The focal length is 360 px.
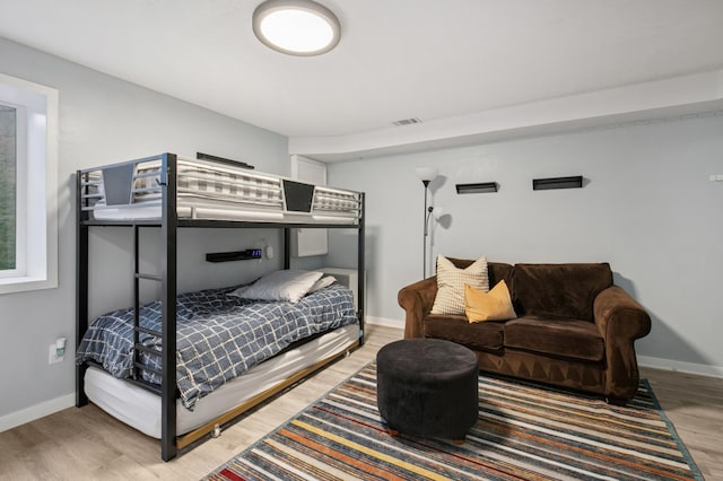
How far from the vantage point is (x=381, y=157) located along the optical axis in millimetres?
4566

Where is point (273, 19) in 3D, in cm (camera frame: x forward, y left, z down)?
(191, 47, -119)

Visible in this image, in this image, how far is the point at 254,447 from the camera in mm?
2020

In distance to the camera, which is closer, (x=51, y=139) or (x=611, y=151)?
(x=51, y=139)

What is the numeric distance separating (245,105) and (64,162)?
149 cm

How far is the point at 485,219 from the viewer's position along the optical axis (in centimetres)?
394

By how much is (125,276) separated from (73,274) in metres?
0.34

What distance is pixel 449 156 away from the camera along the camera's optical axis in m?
4.14

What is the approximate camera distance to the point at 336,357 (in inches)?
133

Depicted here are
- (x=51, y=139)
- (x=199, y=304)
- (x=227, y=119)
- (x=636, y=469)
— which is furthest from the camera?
(x=227, y=119)

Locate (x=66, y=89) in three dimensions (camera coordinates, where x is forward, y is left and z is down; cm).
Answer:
(244, 203, -103)

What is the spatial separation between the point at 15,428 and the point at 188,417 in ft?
3.90

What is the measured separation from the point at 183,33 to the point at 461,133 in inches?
101

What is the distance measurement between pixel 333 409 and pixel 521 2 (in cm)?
266

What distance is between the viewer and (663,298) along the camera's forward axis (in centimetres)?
317

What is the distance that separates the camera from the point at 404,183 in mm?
4402

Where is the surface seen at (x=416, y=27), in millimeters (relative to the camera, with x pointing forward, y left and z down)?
(2049, -316, -1229)

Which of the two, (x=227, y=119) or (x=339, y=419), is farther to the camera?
(x=227, y=119)

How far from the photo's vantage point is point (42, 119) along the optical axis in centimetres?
238

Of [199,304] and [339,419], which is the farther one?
[199,304]

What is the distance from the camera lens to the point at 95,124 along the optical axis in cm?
259

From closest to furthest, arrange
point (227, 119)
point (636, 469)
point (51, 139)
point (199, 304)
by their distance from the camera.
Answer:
point (636, 469)
point (51, 139)
point (199, 304)
point (227, 119)

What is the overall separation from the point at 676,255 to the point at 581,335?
4.56 feet
